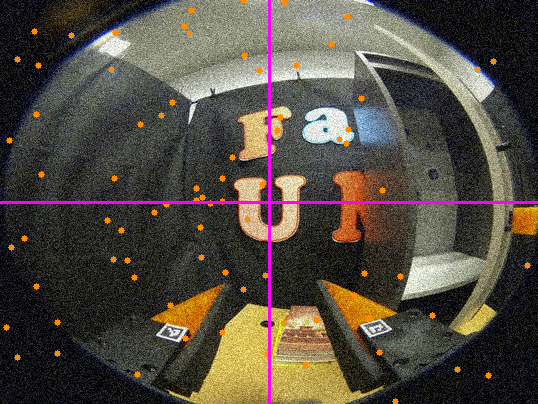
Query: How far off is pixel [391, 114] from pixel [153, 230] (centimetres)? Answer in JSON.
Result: {"result_cm": 88.3}
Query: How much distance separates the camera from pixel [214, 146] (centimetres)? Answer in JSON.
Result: {"result_cm": 86.4}
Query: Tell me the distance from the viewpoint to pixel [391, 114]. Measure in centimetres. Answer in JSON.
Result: {"result_cm": 22.8}
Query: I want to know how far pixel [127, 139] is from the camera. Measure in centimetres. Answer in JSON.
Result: {"result_cm": 52.8}
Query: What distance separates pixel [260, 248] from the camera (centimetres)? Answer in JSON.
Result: {"result_cm": 75.3}
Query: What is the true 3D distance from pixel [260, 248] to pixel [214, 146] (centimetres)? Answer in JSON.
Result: {"result_cm": 62.0}
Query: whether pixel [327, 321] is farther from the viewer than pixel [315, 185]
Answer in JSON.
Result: {"result": false}
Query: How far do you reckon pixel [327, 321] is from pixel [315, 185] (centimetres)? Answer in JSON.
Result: {"result_cm": 64.1}
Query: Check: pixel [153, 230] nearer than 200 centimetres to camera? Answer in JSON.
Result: {"result": true}
